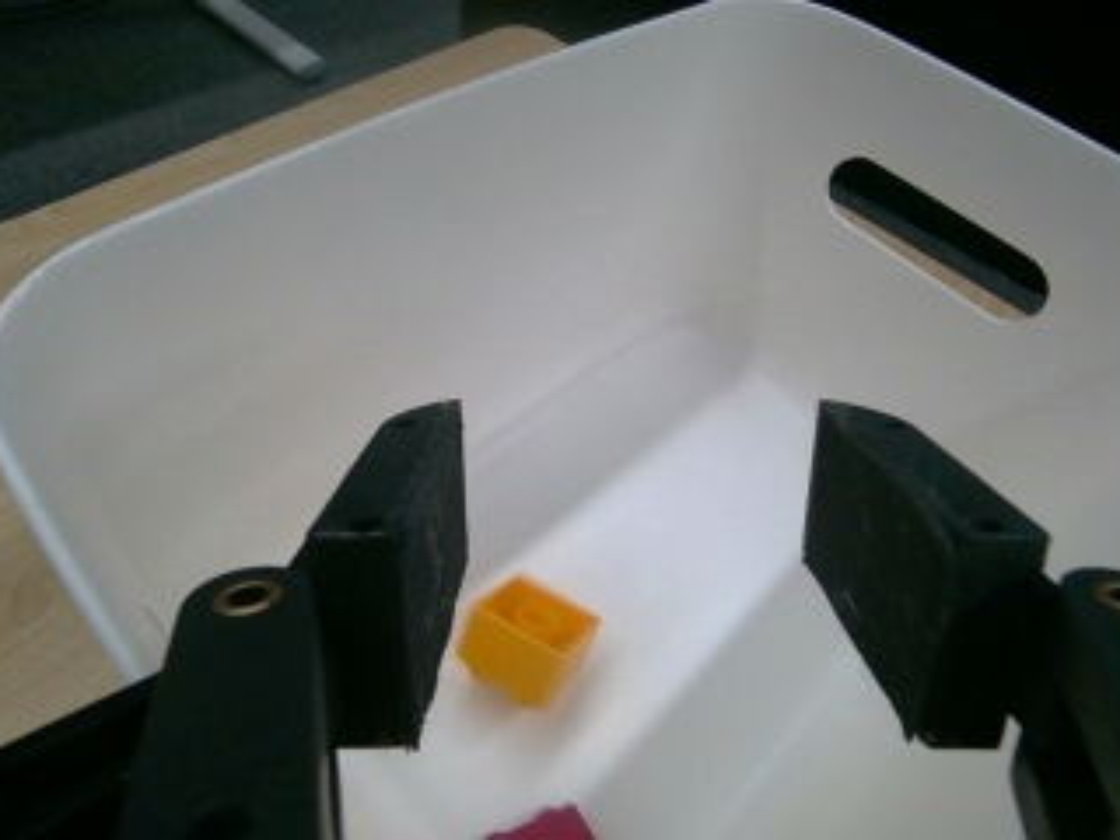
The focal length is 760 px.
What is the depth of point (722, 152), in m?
0.276
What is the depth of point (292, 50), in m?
1.533
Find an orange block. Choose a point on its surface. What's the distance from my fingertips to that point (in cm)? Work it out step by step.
Where the fingertips would meet: at (628, 471), depth ≈ 11.4 cm
Orange block: at (526, 638), depth ≈ 21.7 cm
Forward = object depth − fingertip depth = 21.7 − 11.4 = 10.3 cm
Right of the fingertips ≈ -2.0 cm
Down from the fingertips ≈ 5.5 cm
Total distance = √(forward² + right² + down²) = √(10.3² + (-2.0)² + 5.5²) = 11.8 cm
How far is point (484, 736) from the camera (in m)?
0.232
